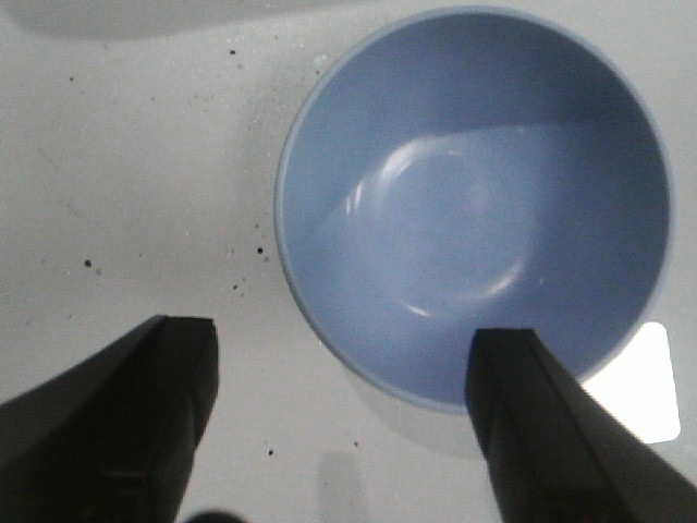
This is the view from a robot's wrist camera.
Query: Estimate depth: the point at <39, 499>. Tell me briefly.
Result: Approximately 6.4 cm.
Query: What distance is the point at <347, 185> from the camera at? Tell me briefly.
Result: About 23.1 cm.
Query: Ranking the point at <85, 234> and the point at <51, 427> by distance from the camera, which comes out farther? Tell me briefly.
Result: the point at <85, 234>
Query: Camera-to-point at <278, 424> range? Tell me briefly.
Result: The point at <278, 424> sits about 23.7 cm away.
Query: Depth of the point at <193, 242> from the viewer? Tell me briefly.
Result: 24.0 cm.
